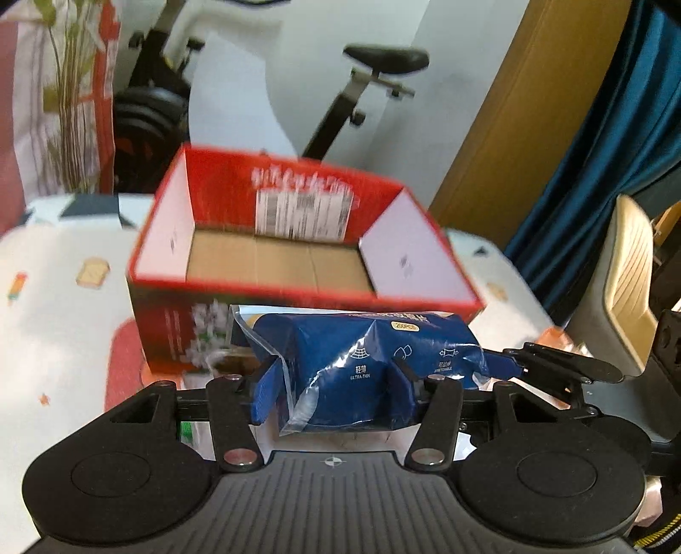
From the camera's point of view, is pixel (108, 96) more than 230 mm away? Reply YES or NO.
YES
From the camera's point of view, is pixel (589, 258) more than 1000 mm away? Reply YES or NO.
NO
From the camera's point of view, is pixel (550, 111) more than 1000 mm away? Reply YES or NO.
NO
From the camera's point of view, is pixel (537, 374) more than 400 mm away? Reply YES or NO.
NO
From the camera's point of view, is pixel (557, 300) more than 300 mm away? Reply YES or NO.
YES
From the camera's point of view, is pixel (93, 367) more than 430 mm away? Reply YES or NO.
NO
